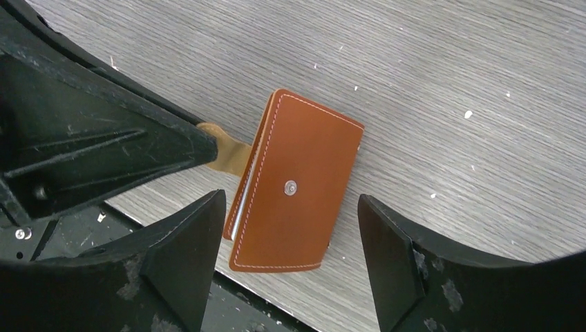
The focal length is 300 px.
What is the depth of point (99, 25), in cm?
25.0
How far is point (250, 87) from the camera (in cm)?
23.1
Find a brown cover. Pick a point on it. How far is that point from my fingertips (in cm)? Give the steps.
Where the fingertips would meet: at (288, 200), depth ≈ 14.9 cm
Brown cover: at (308, 137), depth ≈ 17.9 cm
Ahead = object depth − fingertip depth = 17.9 − 14.9 = 3.0 cm
Right of the fingertips ≈ 1.1 cm
Down from the fingertips ≈ -3.4 cm
Total distance = √(ahead² + right² + down²) = √(3.0² + 1.1² + (-3.4)²) = 4.7 cm
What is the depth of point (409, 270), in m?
0.084
